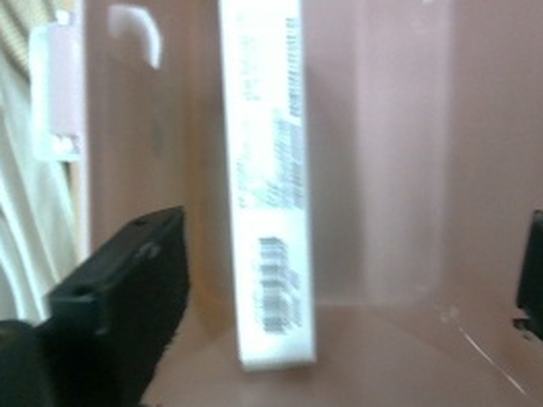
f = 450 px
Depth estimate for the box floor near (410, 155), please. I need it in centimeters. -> 25.2
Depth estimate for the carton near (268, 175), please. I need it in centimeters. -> 13.3
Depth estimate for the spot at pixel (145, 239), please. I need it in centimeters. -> 8.4
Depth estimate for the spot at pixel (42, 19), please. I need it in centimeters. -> 27.0
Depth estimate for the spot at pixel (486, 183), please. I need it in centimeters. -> 24.9
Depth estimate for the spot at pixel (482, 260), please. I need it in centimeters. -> 25.2
